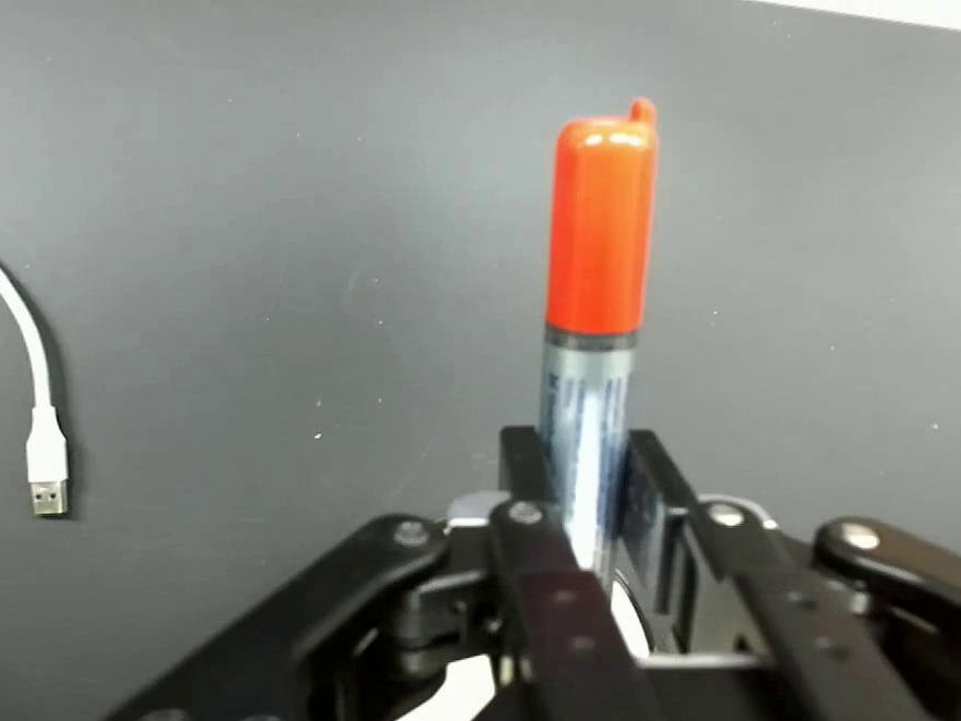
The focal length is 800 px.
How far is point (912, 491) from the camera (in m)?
0.344
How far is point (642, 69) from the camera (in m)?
0.356
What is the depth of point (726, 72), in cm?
36.0
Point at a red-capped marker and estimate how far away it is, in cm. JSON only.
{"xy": [607, 145], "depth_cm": 13.6}
